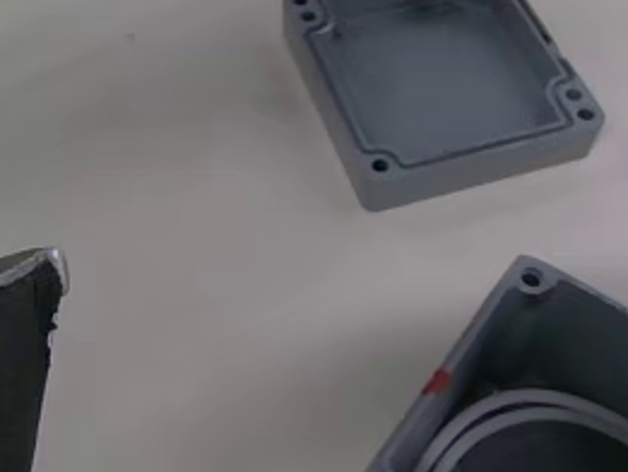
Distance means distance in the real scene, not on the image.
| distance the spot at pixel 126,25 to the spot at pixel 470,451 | 16.9 centimetres |
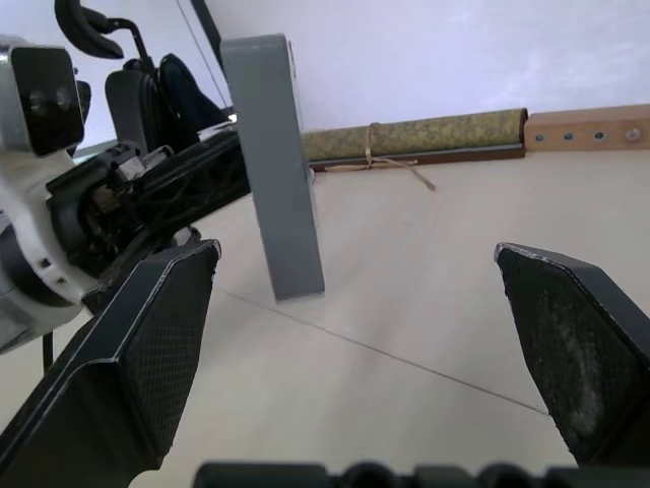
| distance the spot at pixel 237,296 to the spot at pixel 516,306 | 37.1 centimetres |
